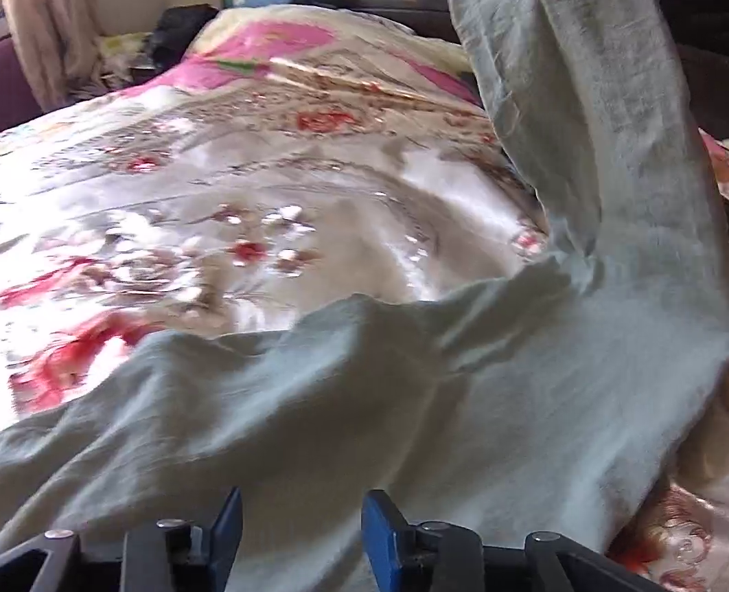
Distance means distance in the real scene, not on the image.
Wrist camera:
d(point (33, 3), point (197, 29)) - 831 mm
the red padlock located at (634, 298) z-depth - not in this picture
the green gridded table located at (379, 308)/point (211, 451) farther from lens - green gridded table not found
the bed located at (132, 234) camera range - 420 mm
